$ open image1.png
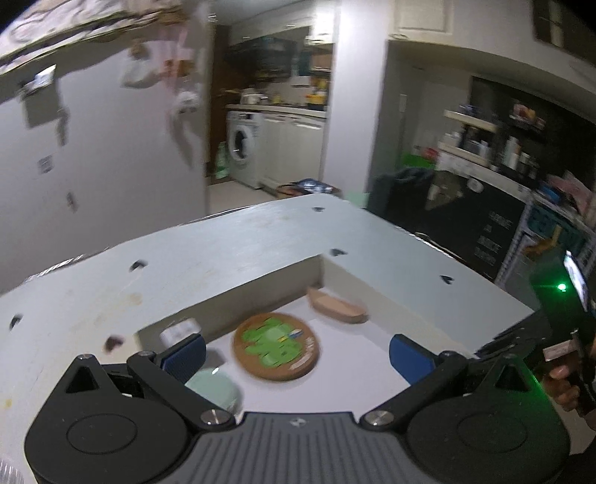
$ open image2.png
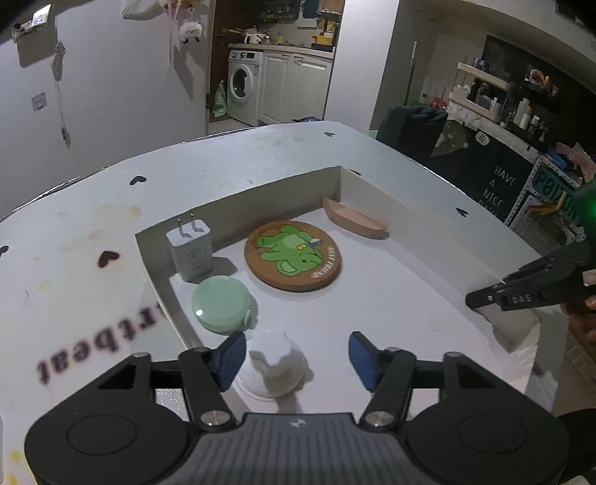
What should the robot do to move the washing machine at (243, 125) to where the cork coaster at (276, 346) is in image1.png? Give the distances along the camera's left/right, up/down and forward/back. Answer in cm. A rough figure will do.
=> 54 cm right, 160 cm down, 225 cm back
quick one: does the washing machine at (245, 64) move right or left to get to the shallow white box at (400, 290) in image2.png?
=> right
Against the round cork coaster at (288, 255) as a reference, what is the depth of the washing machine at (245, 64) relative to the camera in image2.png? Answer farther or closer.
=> farther
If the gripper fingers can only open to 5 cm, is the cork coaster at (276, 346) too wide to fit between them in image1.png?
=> yes
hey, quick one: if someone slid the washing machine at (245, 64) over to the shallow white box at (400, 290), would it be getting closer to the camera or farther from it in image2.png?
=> closer
